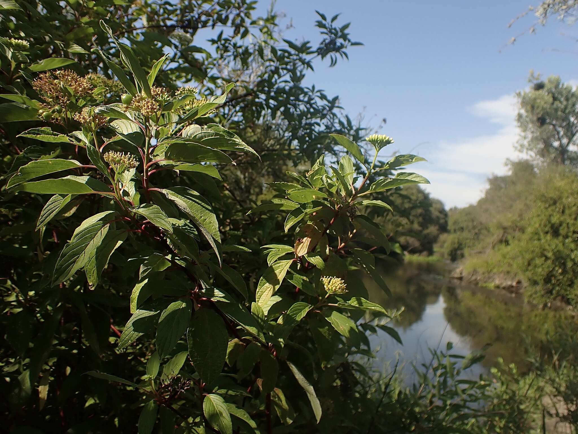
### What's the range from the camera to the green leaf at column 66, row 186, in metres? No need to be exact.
0.38 m

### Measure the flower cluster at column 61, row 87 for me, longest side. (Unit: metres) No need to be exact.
0.07 m

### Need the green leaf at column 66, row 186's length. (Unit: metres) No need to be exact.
0.08 m

